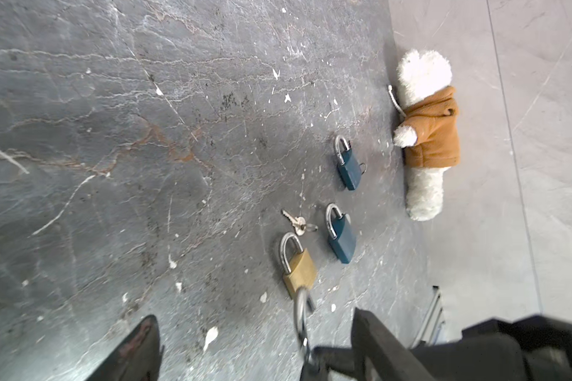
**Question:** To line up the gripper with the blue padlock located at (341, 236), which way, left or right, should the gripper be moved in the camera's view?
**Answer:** right

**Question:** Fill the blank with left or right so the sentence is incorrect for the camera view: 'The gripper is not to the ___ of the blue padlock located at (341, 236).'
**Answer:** left

